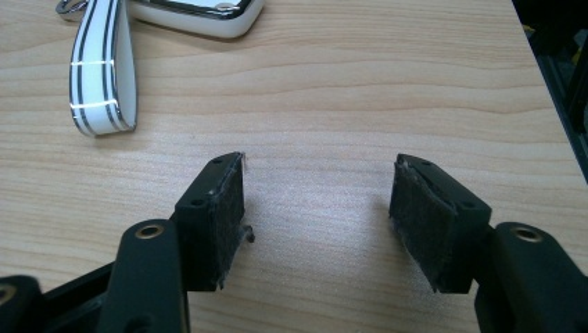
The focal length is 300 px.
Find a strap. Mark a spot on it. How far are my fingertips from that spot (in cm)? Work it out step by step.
Where the fingertips would meet: pixel (317, 189), depth ≈ 11.2 cm
Strap: pixel (104, 71), depth ≈ 11.4 cm
Forward = object depth - fingertip depth = 11.4 - 11.2 = 0.2 cm
Right of the fingertips ≈ -8.1 cm
Down from the fingertips ≈ -4.5 cm
Straight-line distance = √(forward² + right² + down²) = √(0.2² + (-8.1)² + (-4.5)²) = 9.3 cm
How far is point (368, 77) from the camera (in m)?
0.141
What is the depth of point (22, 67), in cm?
14.3
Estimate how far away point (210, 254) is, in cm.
6.9
